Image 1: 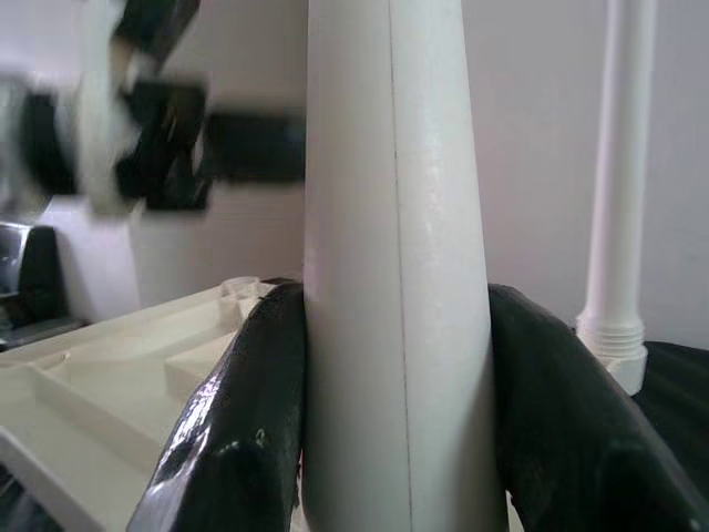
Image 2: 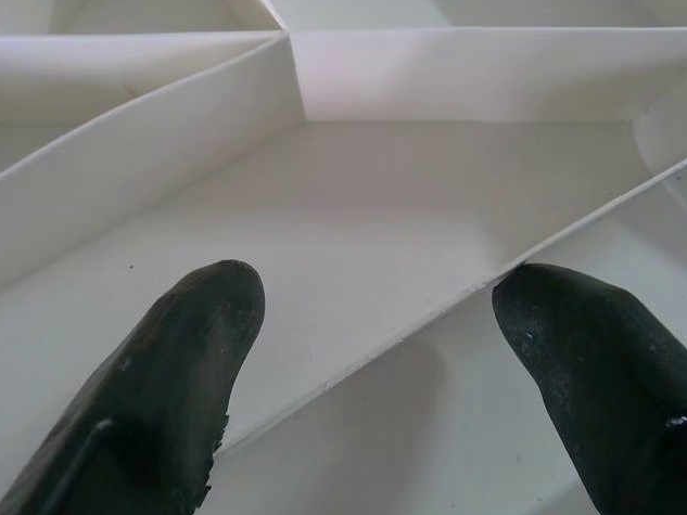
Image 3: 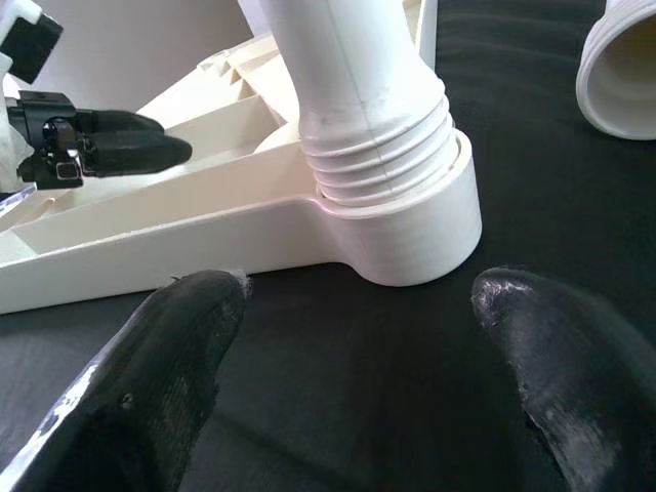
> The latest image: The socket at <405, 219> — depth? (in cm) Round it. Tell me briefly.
Close to 13 cm.
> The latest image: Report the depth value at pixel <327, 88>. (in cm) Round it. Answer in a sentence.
Its depth is about 11 cm.
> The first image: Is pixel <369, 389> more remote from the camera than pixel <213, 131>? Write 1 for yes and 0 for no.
0
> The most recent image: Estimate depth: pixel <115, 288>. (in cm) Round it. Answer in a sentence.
That's 22 cm.
